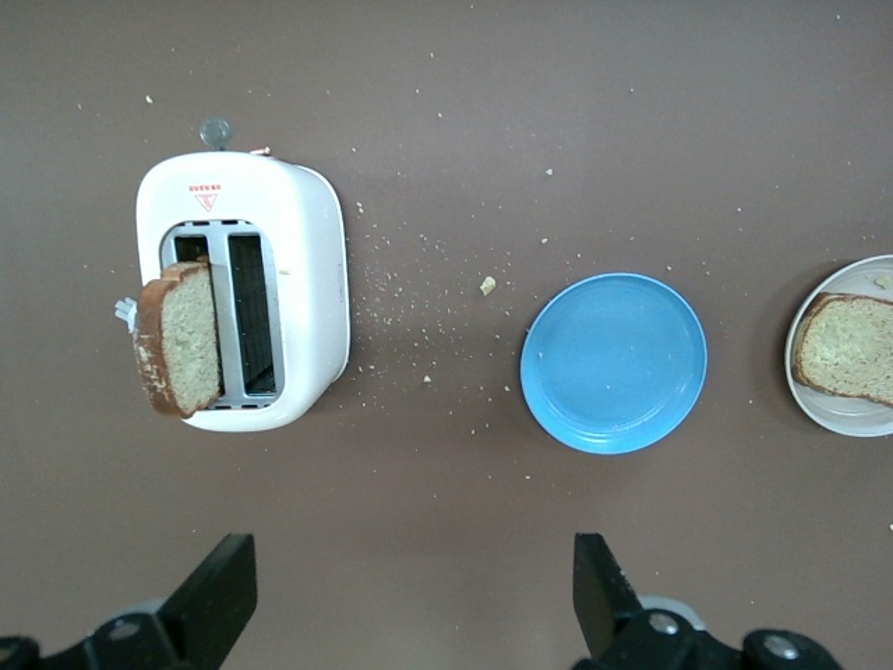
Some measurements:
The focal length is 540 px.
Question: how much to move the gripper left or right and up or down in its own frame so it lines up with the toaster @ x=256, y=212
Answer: Aligning the claw with the toaster @ x=256, y=212 in the end effector's frame takes 5.4 in left and 5.4 in up.

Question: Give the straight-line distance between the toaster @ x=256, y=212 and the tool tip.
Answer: Measured at the fingertips, my distance to the toaster @ x=256, y=212 is 12.5 in.

